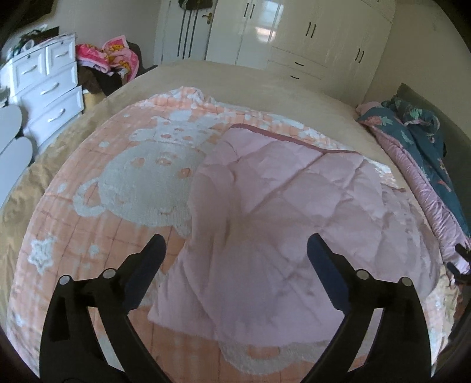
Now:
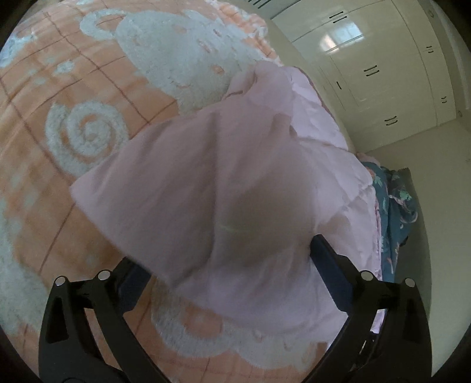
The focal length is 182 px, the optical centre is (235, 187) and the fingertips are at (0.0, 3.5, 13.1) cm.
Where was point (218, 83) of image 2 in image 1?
[191, 187]
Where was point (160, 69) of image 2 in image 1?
[148, 211]
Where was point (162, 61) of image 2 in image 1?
[145, 204]
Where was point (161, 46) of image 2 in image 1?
[137, 191]
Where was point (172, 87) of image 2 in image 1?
[164, 218]
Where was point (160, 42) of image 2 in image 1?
[134, 188]
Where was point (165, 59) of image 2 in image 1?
[145, 200]
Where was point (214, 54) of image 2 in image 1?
[175, 160]
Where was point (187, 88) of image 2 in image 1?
[174, 211]
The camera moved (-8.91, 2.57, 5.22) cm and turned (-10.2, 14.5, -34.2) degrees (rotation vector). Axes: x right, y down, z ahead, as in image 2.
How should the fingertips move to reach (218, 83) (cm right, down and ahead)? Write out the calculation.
Match in image 1: (191, 187)
Lens distortion: large, but it mostly cancels out here
Without the rotation = (191, 187) rotated by (10.2, -14.5, 34.2) degrees = (158, 112)
Disparity in x = 158 - 218 = -60 px
Pixels from centre = 158 - 235 = -77 px
Depth = (focal length * move right - pixels from centre * move ahead) / disparity = (182 * (-8.91) - (-77) * 5.22) / (-60) = (-1621.62 - (-401.94)) / (-60) = -1219.68 / (-60) = 20.3 cm
Right of the camera: about -2.1 cm
Down from the camera: about -13.2 cm
Offset = (right, down, depth) - fingertips = (-2.1, -13.2, 20.3) - (0.0, 3.5, 13.1) = (-2.1, -16.7, 7.2) cm
Between the fingers? no
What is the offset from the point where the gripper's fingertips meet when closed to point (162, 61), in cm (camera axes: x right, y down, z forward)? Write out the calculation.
Match in image 1: (145, 204)
Lens distortion: too large to triangulate
Depth by eye: about 15.0 cm
Right of the camera: about -8.0 cm
Down from the camera: about -13.7 cm
Offset = (right, down, depth) - fingertips = (-8.0, -13.7, 15.0) - (0.0, 3.5, 13.1) = (-8.0, -17.2, 1.9) cm
Between the fingers? no
